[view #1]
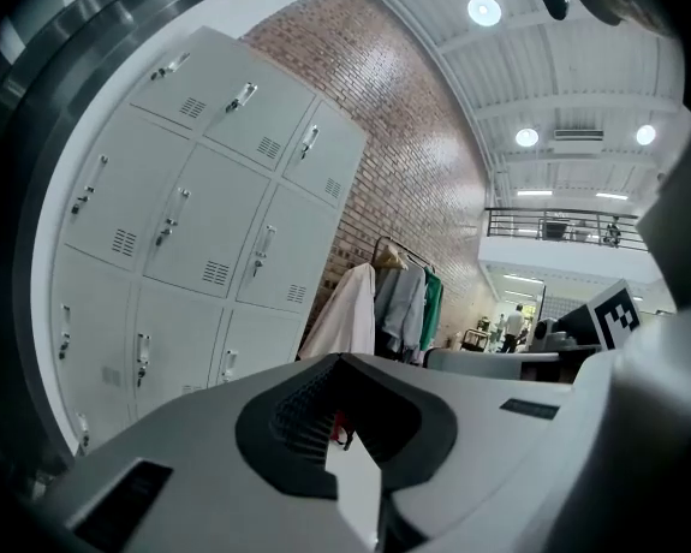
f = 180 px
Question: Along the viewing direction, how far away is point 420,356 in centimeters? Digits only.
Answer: 165.4

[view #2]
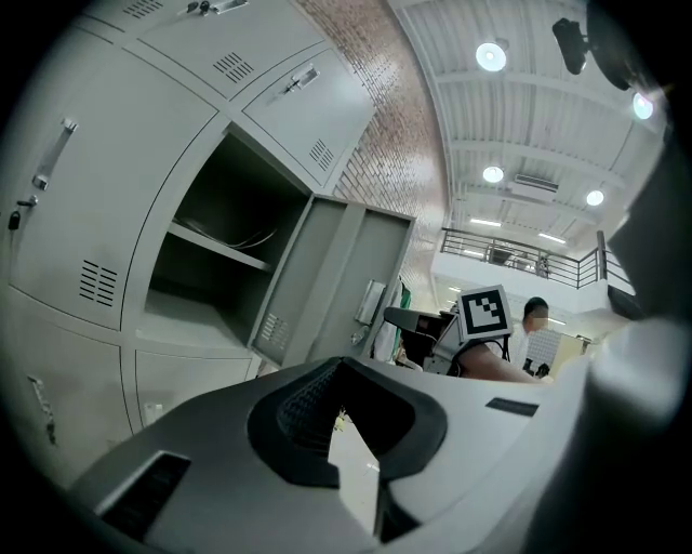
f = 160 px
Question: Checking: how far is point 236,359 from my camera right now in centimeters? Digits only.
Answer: 31.9

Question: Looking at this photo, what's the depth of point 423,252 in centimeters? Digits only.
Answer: 312.3

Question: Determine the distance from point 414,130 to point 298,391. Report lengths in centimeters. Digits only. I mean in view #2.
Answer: 278.9

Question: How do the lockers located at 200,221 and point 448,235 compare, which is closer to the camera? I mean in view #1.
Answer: lockers located at 200,221

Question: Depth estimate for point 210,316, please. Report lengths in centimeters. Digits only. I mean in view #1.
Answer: 48.5

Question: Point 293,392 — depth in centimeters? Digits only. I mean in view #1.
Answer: 6.7

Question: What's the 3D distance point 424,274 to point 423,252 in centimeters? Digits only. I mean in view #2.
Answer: 79.3

